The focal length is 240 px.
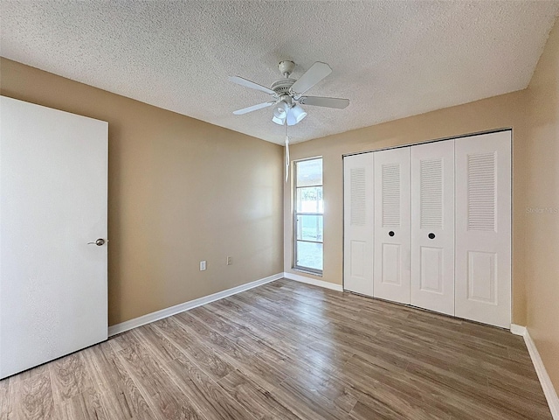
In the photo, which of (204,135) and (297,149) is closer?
(204,135)

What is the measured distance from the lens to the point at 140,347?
2207mm

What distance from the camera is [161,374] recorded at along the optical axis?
184cm

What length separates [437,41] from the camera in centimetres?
166

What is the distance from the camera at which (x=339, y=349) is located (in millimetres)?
2156

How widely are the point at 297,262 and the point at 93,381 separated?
10.6 feet

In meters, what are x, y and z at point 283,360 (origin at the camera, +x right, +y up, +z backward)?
(0.03, -1.28, -2.01)

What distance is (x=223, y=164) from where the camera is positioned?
3.49m

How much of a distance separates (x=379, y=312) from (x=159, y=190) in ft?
10.1

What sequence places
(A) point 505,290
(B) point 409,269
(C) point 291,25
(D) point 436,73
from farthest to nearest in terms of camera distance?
(B) point 409,269 > (A) point 505,290 > (D) point 436,73 > (C) point 291,25

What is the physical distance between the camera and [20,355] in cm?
184

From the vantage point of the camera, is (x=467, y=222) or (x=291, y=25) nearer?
(x=291, y=25)

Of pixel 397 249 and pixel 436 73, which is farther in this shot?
pixel 397 249

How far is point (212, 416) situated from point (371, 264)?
267cm

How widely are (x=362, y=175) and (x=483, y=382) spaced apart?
2.54 meters

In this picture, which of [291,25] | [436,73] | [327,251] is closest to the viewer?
[291,25]

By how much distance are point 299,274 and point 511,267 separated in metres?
2.80

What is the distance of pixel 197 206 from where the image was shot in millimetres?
3191

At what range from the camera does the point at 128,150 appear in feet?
8.43

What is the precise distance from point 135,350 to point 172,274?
91 cm

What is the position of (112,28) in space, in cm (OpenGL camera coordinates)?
(-112, 121, -157)

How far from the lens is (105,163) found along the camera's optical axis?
228cm

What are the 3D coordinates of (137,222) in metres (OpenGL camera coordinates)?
(-1.59, -0.14, -2.63)
